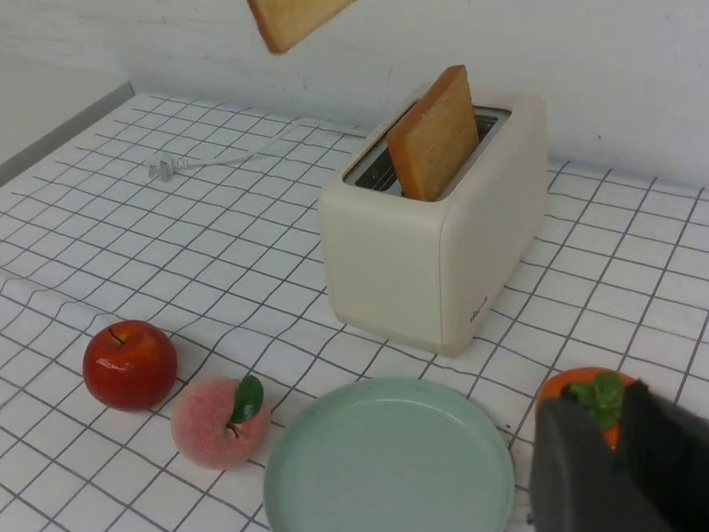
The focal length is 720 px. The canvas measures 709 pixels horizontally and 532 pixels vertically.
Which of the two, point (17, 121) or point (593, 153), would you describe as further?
point (17, 121)

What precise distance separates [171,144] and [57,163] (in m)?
0.19

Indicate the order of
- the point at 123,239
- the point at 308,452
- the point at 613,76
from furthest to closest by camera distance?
1. the point at 123,239
2. the point at 613,76
3. the point at 308,452

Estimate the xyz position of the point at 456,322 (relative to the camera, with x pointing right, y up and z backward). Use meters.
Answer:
(0.082, -0.046, -0.589)

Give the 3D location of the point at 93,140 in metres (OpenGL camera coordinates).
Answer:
(-0.414, 0.199, -1.127)

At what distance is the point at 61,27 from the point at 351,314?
0.90 m

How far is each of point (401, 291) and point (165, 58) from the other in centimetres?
73.1

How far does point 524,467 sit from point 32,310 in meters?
0.57

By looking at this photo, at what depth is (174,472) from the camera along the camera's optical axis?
0.61 m

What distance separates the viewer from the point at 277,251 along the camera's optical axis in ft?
2.68

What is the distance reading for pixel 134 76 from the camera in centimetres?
121.4

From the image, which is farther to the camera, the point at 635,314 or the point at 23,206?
the point at 23,206

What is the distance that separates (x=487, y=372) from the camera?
2.073 ft

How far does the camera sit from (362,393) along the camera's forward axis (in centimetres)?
61.8

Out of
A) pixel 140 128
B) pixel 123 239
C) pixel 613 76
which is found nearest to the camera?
pixel 613 76

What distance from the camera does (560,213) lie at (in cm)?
78.4

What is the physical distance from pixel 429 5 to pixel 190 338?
0.45 m

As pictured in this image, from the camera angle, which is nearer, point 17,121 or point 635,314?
point 635,314

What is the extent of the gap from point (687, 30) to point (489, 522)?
482 mm

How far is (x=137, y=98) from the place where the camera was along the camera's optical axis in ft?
4.02

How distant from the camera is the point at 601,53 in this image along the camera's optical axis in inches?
29.32

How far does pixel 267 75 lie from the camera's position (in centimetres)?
103.0

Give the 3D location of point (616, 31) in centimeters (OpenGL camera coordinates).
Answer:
(25.4, 22.8, -72.2)
